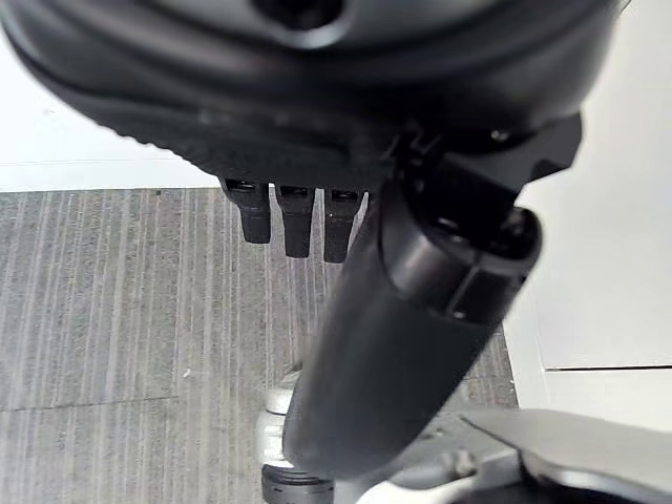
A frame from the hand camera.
Which of these two is further from the camera: the spot at column 441, row 484, the spot at column 119, row 372?
Answer:
The farther one is the spot at column 119, row 372.
What is the depth value of the spot at column 315, row 452? No need to be exact.
Answer:
About 80 mm.
How far away from the viewer does the spot at column 130, row 446 sit? No need to be exact.
Answer:
It's about 555 mm away.
Nearer to camera: the spot at column 326, row 328, or the spot at column 419, row 69?
Answer:
Pretty sure it's the spot at column 419, row 69.
Guess how far the spot at column 414, row 428 is from the lens. No need to be exact.
Answer:
69 mm.
